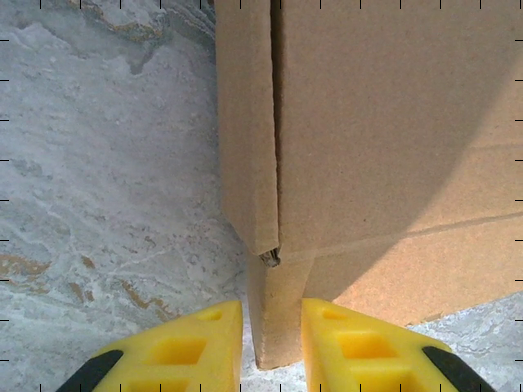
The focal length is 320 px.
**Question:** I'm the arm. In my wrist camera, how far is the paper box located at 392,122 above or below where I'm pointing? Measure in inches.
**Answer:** Approximately 2.0 inches up.

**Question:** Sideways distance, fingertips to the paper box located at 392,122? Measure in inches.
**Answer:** 1.3 inches right.

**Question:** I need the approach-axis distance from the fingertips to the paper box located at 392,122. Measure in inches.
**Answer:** 0.8 inches forward.

